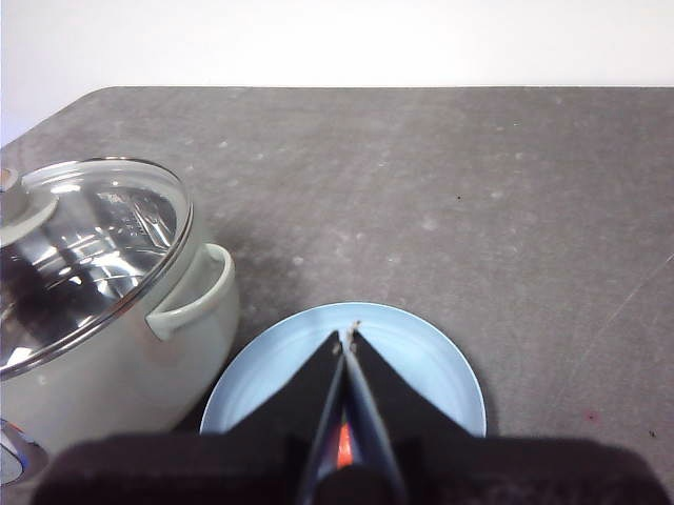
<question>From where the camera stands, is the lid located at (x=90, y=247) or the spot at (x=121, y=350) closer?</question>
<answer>Between the lid located at (x=90, y=247) and the spot at (x=121, y=350), the one that comes first in depth is the spot at (x=121, y=350).</answer>
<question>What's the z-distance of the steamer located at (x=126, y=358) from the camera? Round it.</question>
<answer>Seen from the camera, the steamer located at (x=126, y=358) lies at a depth of 30 cm.</answer>
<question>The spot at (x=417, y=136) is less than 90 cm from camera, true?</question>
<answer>Yes.</answer>
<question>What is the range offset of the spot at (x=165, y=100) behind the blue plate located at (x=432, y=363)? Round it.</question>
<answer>From the camera, the spot at (x=165, y=100) is more distant than the blue plate located at (x=432, y=363) by 51 cm.</answer>
